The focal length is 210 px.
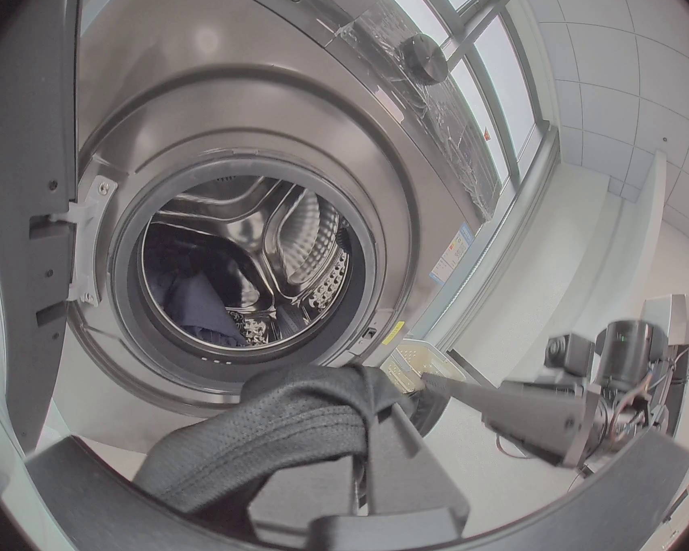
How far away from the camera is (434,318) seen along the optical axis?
192.5 centimetres

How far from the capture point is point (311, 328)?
373 millimetres

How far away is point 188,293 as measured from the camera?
12.90 inches

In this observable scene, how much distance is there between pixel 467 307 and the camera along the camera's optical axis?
1.780 metres

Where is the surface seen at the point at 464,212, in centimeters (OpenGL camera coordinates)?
(19.5, 10.2, -30.4)

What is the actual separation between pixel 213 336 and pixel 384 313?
295mm

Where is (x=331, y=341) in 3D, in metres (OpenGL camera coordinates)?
(-0.021, -0.106, -0.328)

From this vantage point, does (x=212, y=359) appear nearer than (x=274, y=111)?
No

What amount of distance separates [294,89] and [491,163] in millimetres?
327

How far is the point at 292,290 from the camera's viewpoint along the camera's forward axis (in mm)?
593

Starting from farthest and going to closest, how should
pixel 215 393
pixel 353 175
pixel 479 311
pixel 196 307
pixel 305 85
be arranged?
pixel 479 311
pixel 196 307
pixel 215 393
pixel 353 175
pixel 305 85

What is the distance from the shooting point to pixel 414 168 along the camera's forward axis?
225mm

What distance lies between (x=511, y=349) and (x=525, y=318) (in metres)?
0.333

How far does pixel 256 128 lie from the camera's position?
0.149 m

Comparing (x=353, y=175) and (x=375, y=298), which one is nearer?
(x=353, y=175)

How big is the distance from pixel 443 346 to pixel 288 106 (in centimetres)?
223.9

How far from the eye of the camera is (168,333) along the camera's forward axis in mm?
242

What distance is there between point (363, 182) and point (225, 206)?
1.086ft

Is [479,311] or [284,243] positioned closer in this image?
[284,243]

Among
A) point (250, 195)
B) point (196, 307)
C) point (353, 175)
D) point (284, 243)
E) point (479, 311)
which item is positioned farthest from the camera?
point (479, 311)

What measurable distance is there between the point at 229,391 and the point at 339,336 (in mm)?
190

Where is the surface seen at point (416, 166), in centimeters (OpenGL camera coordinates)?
(8.5, 13.0, -22.4)

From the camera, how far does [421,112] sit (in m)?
0.184
